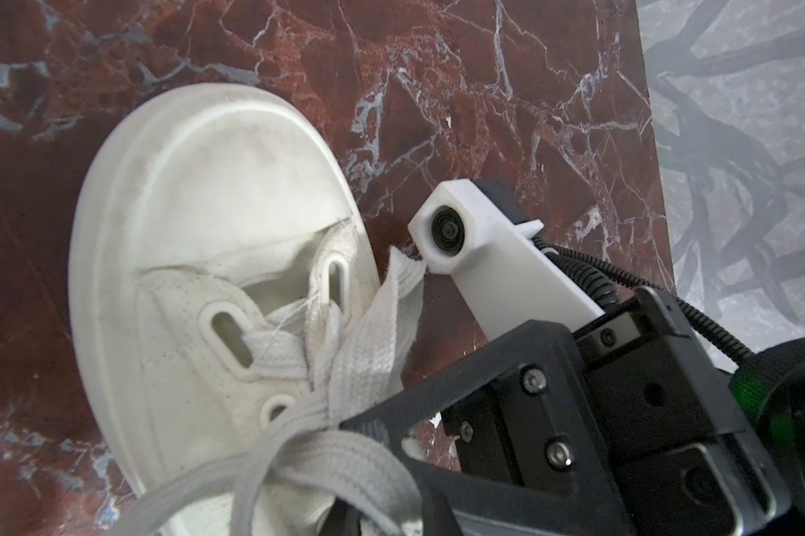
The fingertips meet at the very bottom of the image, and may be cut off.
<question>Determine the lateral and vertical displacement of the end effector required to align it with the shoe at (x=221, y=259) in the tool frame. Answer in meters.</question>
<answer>Move the gripper 0.047 meters left and 0.045 meters up.</answer>
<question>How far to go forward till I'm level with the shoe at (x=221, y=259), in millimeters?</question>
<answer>42 millimeters from the fingertips.</answer>
